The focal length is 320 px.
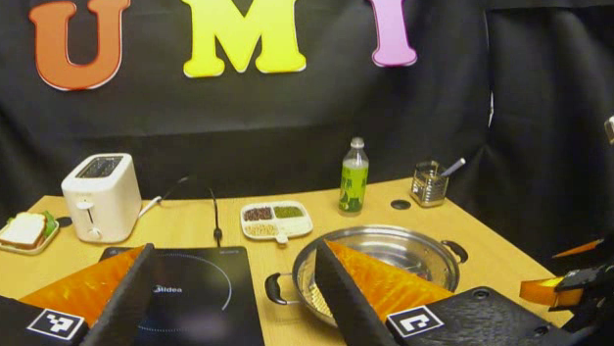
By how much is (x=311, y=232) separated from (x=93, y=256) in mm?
470

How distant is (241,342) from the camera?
14.24 inches

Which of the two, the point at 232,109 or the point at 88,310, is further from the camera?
the point at 232,109

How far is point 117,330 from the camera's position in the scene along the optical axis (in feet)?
0.269

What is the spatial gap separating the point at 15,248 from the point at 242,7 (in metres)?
0.907

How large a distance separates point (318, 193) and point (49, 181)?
0.821 metres

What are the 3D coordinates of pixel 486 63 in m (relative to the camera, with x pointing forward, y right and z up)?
(0.989, 0.709, 0.414)

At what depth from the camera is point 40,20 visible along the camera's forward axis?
537 millimetres

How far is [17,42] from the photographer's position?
1.744ft

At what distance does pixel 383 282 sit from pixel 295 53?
0.844 meters

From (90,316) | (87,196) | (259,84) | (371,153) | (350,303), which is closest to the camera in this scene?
(90,316)

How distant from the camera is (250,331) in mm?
382

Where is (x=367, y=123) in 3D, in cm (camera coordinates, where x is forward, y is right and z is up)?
(98.0, 19.7, 16.9)

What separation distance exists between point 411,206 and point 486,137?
553 mm

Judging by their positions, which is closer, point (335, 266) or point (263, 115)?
point (335, 266)

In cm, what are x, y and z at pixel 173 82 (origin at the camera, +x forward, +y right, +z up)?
(76.0, -35.9, 27.3)

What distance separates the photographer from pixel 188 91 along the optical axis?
2.570 feet

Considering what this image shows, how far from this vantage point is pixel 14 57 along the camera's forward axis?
0.545 m

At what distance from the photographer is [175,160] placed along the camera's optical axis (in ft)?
2.768

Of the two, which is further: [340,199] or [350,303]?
[340,199]

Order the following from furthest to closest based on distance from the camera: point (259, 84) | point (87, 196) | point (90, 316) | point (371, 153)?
point (371, 153) > point (259, 84) > point (87, 196) > point (90, 316)

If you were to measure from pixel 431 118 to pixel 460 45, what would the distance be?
0.321 m

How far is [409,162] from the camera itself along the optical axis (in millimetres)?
1059
